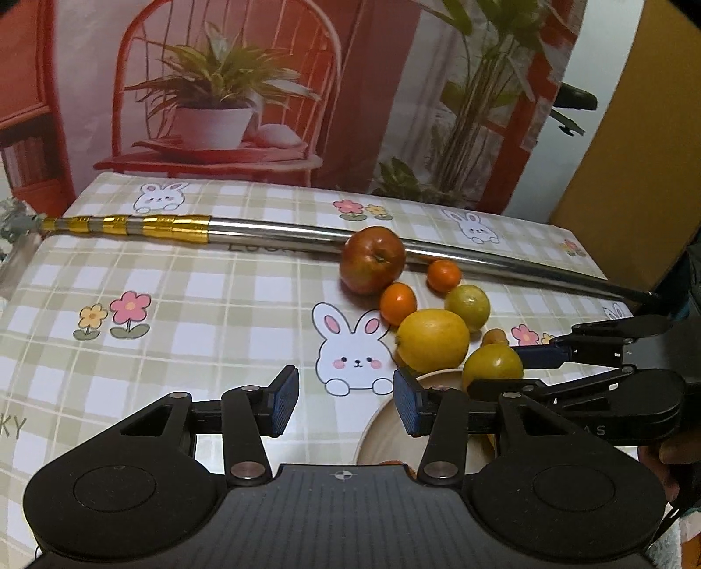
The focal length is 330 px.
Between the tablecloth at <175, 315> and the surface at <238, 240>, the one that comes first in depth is the tablecloth at <175, 315>.
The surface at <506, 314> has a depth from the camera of 35 cm.
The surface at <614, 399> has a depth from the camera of 11 cm.
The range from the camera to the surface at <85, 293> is 24 cm.
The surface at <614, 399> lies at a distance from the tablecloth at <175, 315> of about 32 cm.
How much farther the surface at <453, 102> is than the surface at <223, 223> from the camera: 23 cm.
